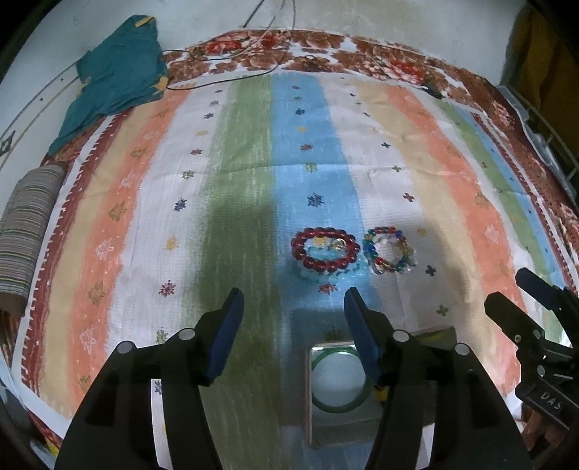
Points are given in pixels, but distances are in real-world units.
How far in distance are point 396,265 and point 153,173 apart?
38.6 centimetres

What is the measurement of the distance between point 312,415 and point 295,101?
52.7 cm

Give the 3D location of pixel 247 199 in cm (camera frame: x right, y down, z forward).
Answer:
(-6.0, -5.1, 28.6)

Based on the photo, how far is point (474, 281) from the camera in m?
0.24

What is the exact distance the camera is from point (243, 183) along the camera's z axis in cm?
29.9

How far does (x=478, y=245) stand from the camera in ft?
0.88

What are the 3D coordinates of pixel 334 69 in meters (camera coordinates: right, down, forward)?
(0.125, -0.510, 0.523)

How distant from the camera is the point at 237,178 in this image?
303 mm

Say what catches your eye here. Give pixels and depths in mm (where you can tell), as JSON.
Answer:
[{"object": "striped roll", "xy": [25, 231]}, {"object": "striped cloth", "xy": [452, 188], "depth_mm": 314}, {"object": "brown floral blanket", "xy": [325, 47]}, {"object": "teal garment", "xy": [115, 79]}, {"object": "pale blue bead bracelet", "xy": [327, 276]}, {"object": "green bangle", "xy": [340, 379]}]

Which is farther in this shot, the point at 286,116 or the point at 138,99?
the point at 138,99

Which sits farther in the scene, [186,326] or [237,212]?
[237,212]

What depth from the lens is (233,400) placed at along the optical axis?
16.8 centimetres

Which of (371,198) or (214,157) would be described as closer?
(371,198)

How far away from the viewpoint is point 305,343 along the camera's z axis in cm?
20.7

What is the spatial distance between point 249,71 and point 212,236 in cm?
53.9

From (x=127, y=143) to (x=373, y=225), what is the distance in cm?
50.3

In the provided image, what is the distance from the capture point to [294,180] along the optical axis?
0.30 meters

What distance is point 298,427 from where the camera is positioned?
0.516ft
